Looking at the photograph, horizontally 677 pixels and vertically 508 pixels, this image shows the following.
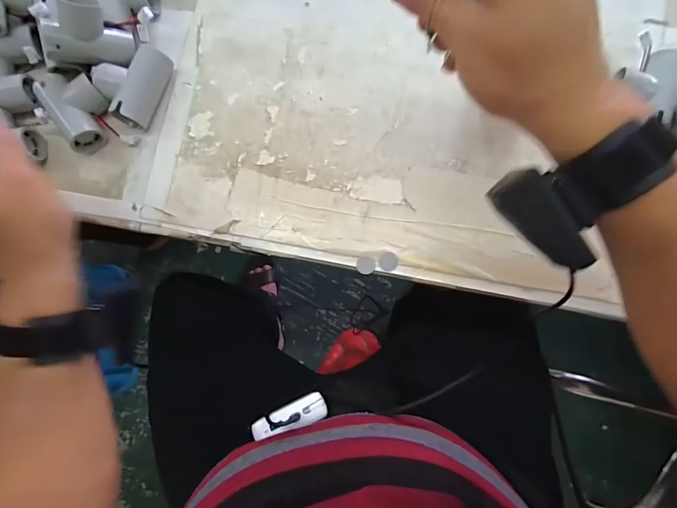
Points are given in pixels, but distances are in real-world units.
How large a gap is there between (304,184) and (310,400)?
8.22 inches

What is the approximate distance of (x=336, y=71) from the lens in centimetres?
39.4

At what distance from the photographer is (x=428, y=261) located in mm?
357

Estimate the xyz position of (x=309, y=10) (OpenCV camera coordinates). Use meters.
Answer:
(-0.030, -0.254, 0.407)

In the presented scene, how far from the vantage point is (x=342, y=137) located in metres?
0.38

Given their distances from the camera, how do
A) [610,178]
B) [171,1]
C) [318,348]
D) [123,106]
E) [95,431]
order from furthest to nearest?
1. [318,348]
2. [171,1]
3. [123,106]
4. [95,431]
5. [610,178]

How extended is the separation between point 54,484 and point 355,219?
0.31m

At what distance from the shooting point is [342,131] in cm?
38.5

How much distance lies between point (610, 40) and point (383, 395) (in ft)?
1.38

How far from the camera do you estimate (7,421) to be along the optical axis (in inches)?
11.09

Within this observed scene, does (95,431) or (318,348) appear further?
(318,348)

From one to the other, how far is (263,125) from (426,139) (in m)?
0.16

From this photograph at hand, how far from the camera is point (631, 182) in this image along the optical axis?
19.6 cm

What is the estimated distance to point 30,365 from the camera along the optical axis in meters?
0.29

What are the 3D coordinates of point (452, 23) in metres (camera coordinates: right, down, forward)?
(0.064, -0.129, 0.216)

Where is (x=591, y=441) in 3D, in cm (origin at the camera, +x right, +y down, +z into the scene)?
(66.6, 49.4, 100.0)

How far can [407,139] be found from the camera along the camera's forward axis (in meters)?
0.38

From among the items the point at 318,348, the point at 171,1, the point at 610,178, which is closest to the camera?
the point at 610,178

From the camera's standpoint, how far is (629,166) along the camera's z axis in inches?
7.63

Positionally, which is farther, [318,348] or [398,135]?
[318,348]

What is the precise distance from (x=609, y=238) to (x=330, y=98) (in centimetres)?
27.8

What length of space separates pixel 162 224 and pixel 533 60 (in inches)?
13.67

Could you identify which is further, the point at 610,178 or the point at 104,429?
the point at 104,429
